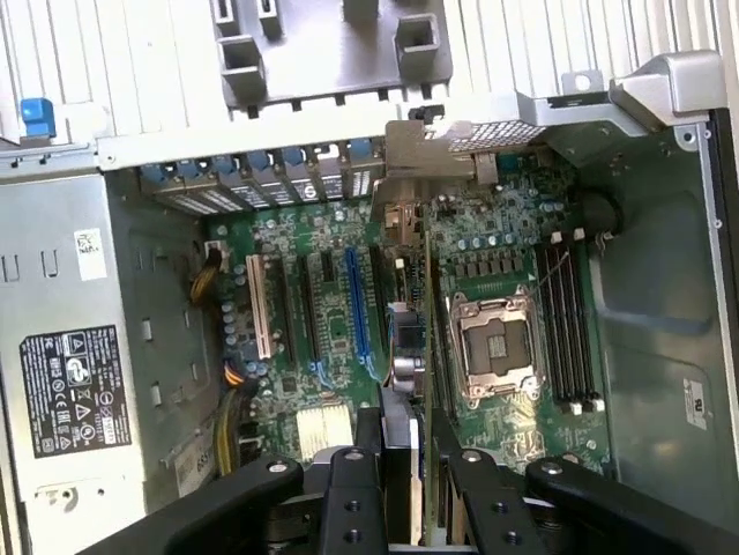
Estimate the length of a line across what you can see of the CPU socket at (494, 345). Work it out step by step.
Actual size ≈ 8.2 cm
Edges: (489, 299), (500, 393)
Size in the image = √((500 - 489)² + (393 - 299)²) = 95 px
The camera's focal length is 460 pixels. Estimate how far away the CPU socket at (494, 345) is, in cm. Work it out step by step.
Distance = focal length · actual size / size in the image = 460 · 8.2 / 95 = 39.7 cm
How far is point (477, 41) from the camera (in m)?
0.413
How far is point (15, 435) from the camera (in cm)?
23.7
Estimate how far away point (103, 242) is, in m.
0.238
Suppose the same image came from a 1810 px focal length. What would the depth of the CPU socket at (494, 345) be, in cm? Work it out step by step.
Distance = focal length · actual size / size in the image = 1810 · 8.2 / 95 = 156.2 cm
